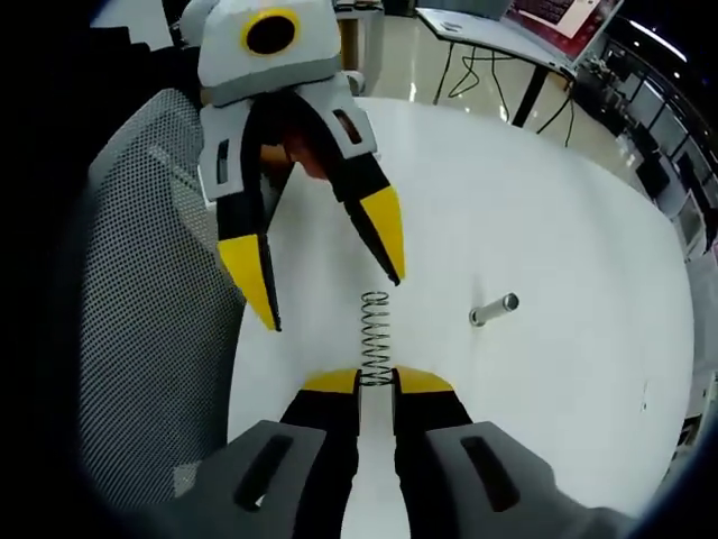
[request] How far is it from the spring @ (x=377, y=331) over to the spot at (x=497, y=137)? In m, please.
[reply] 0.334 m
[request] Next: the spring @ (x=377, y=331) or the spot at (x=282, y=190), which is closer to the camera?
[reply] the spring @ (x=377, y=331)
[request] So how much further back is the spot at (x=378, y=83) than the spot at (x=194, y=320), then? In m, please.
[reply] 1.579 m
[request] Quick one: the spot at (x=186, y=339) or the spot at (x=343, y=79), which is farther out from the camera?
[reply] the spot at (x=186, y=339)
[request] From the camera's point of view, which is nearer: the spot at (x=497, y=137) or the spot at (x=258, y=390)?
[reply] the spot at (x=258, y=390)
